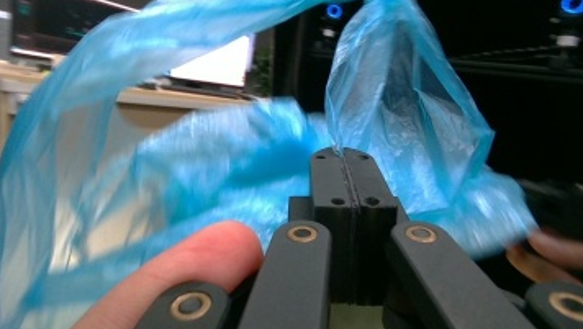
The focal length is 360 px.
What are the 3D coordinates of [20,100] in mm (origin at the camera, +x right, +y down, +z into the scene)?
(-1032, -244, 1388)

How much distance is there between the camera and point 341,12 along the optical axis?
154.8cm

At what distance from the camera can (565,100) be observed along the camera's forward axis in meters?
0.997

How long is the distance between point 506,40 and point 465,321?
1374 millimetres

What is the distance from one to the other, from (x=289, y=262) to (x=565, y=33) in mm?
1334

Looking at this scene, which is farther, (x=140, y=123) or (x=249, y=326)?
(x=140, y=123)

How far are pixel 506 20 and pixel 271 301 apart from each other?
1.406 m

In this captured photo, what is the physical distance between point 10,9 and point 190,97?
83.3 cm

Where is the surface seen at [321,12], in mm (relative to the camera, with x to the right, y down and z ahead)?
(138, -686, 1578)

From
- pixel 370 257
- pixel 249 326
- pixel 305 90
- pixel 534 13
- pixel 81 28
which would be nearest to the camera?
pixel 249 326

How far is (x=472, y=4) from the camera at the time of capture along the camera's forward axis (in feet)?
4.023

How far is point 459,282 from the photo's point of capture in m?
0.058

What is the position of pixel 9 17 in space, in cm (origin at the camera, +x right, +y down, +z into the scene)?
(-124.5, -65.2, 160.3)

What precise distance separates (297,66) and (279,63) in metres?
0.142

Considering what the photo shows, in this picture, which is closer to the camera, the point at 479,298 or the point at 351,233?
the point at 479,298

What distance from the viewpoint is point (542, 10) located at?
107.0cm

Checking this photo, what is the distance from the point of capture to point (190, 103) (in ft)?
6.007

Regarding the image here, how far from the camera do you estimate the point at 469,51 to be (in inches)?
48.60

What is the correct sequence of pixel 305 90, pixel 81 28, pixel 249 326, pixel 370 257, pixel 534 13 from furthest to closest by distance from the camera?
pixel 81 28
pixel 305 90
pixel 534 13
pixel 370 257
pixel 249 326

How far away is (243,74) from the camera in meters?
2.316

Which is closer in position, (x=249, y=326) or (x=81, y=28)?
(x=249, y=326)

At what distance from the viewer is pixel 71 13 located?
176.8cm

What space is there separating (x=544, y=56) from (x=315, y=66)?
0.892 meters
